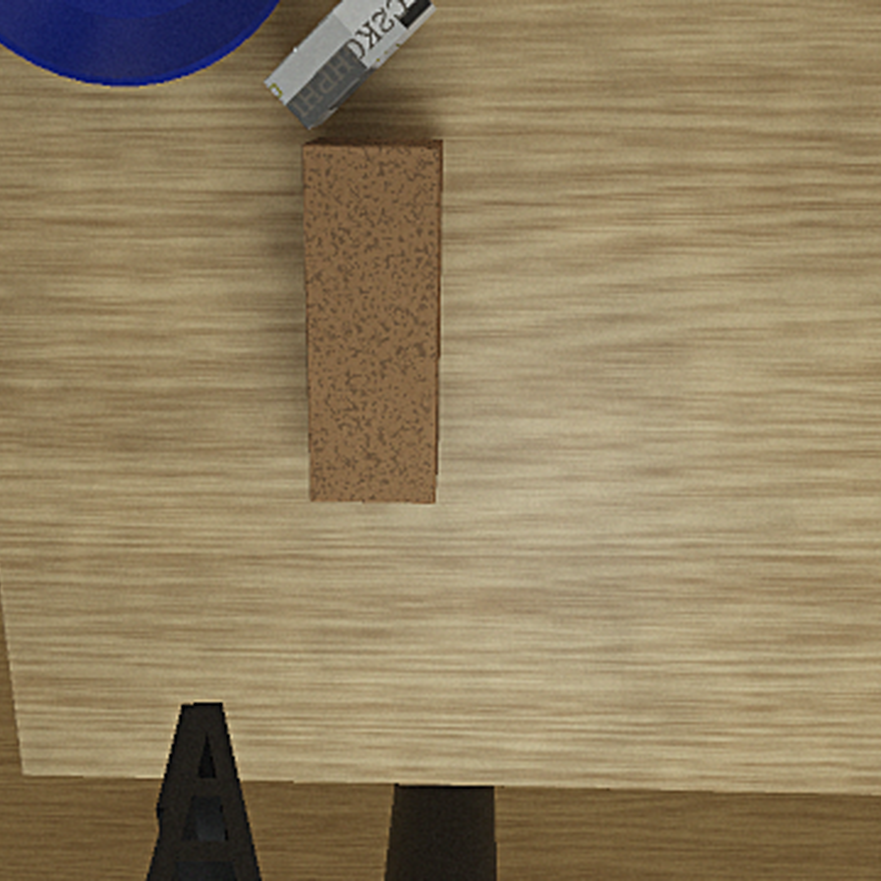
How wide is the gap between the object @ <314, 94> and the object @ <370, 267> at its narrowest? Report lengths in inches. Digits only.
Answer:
0.2
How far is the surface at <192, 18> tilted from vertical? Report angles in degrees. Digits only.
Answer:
61
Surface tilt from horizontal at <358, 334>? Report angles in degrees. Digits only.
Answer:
0
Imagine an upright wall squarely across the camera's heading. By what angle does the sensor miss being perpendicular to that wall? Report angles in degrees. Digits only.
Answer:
18
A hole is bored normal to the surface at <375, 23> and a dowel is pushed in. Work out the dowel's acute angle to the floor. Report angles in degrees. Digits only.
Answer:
90
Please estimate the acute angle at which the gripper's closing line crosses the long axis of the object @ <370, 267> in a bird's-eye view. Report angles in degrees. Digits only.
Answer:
89
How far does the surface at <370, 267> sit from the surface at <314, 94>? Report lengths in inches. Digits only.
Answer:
2.8
